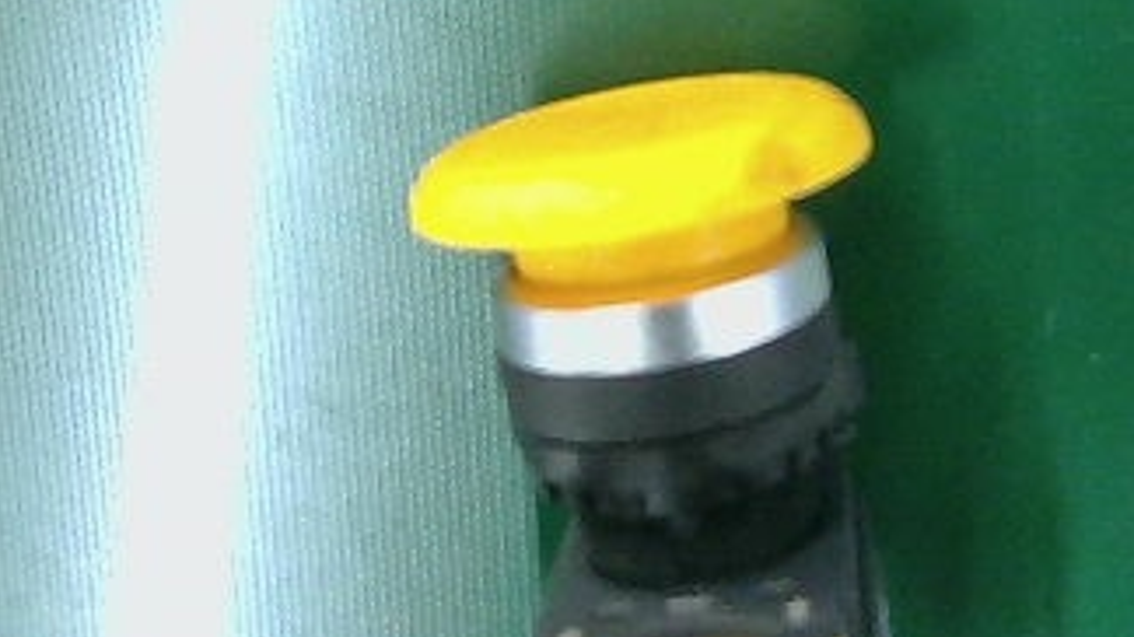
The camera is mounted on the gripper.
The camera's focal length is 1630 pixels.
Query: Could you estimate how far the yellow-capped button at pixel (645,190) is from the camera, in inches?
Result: 5.4
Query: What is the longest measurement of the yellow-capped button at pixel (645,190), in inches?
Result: 1.6
